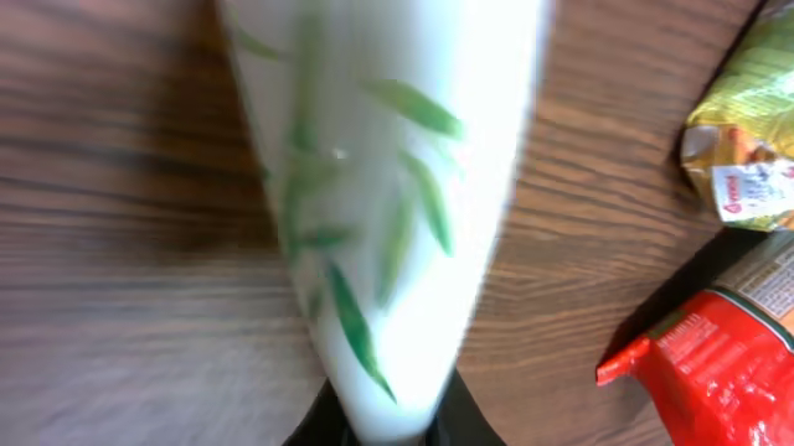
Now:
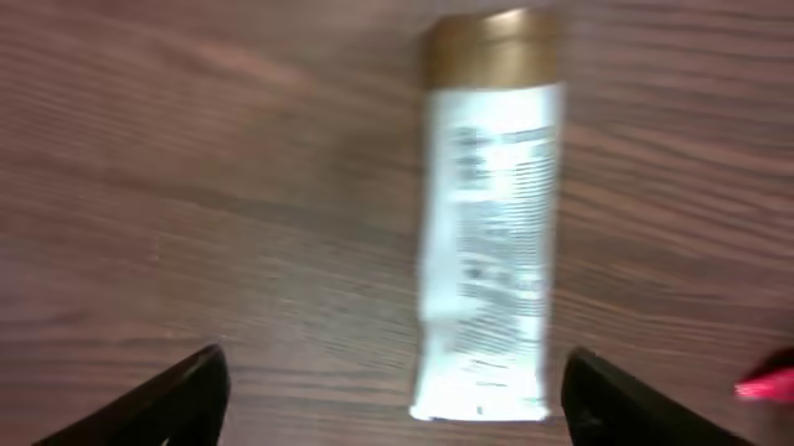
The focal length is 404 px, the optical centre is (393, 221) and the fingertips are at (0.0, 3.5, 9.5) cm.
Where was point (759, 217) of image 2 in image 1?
[596, 183]
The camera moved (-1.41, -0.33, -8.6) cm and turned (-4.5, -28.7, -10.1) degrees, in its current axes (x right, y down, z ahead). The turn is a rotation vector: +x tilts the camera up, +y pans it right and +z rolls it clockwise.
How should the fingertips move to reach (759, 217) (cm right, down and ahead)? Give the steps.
Same point in image 1: (596, 183)
Lens distortion: small
With the camera's turn undone = (596, 183) rotated by (4.5, 28.7, 10.1) degrees = (993, 202)
Shift in x = 993 - 759 = 234 px
Pixels from centre = 993 - 393 = 600 px
Depth = (focal length * move right - pixels from centre * move ahead) / shift = (404 * (-1.41) - 600 * (-8.6)) / 234 = (-569.64 - (-5160)) / 234 = 4590.36 / 234 = 19.6 cm
Right of the camera: about 18.0 cm
Down from the camera: about -0.2 cm
From the fingertips = (right, down, depth) - fingertips = (18.0, -0.2, 19.6) - (0.0, 3.5, 9.5) = (18.0, -3.7, 10.1) cm
Would the fingertips close on that exact spot? no
